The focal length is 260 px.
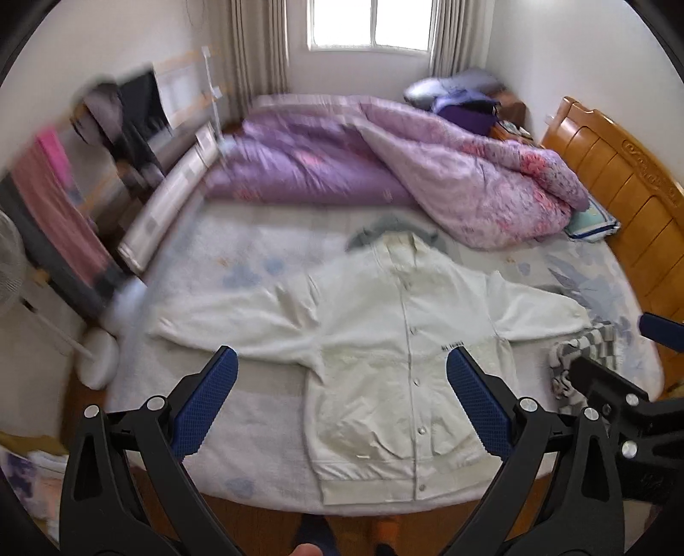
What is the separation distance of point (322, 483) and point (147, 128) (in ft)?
6.245

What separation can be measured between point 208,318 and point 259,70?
295.0 cm

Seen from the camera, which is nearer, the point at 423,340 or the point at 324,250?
the point at 423,340

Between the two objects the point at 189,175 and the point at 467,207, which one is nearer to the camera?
the point at 467,207

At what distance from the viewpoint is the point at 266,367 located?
1.759ft

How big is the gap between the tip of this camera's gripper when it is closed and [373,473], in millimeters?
417

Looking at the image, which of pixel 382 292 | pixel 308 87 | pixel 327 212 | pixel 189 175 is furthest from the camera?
pixel 308 87

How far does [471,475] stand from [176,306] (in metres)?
0.823

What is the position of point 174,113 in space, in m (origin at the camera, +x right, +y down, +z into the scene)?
(-1.532, -1.462, 1.631)

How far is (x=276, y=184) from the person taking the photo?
844 millimetres

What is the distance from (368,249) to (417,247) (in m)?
0.139

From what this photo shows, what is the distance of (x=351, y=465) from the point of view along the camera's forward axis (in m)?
0.392

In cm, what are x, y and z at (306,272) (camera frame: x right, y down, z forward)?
(-10.2, -1.2, 68.6)

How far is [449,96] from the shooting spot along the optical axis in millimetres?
1687

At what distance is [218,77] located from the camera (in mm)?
2125

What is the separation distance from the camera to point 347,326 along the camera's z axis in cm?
56.9

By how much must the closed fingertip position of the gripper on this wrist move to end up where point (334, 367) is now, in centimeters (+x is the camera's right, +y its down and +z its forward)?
(-2.1, 14.9, 37.9)

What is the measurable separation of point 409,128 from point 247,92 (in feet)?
8.046

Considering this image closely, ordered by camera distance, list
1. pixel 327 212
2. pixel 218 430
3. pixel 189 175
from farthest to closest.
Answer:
pixel 189 175
pixel 327 212
pixel 218 430

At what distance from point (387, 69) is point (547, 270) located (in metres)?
2.749

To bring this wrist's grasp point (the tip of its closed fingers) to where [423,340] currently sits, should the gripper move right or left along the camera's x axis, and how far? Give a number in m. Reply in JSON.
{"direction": "right", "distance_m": 0.173}

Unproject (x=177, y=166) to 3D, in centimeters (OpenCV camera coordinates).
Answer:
(-119.6, -78.6, 147.1)

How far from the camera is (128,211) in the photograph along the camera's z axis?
1.136 metres

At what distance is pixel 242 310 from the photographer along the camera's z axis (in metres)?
0.614

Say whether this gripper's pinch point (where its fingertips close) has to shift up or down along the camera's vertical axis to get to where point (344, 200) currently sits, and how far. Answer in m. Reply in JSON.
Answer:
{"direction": "up", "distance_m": 0.293}

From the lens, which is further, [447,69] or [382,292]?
[447,69]

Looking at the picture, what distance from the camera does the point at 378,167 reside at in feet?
3.021
